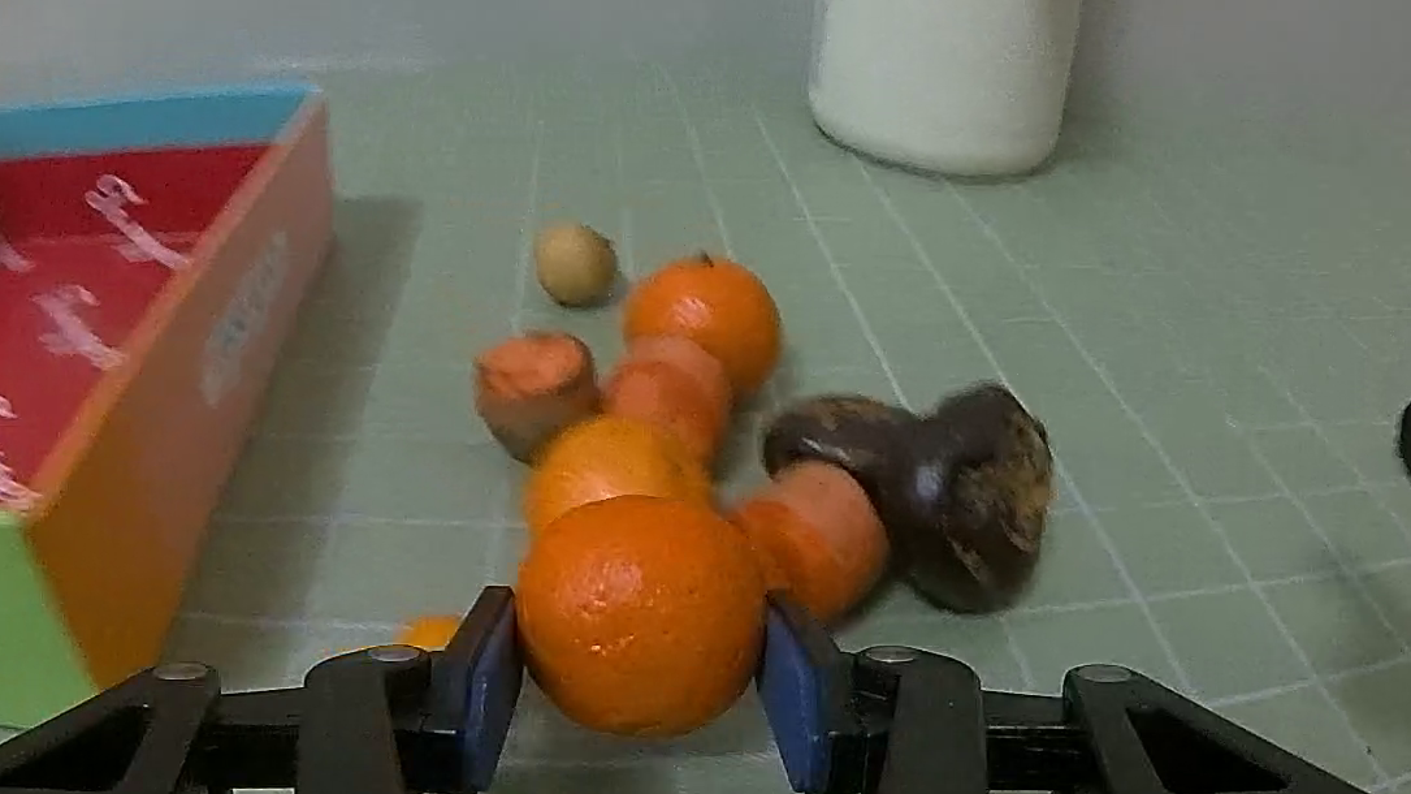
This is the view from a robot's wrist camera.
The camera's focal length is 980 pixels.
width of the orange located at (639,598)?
3.6 cm
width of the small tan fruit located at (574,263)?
2.6 cm
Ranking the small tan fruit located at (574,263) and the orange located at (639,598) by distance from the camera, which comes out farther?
The small tan fruit
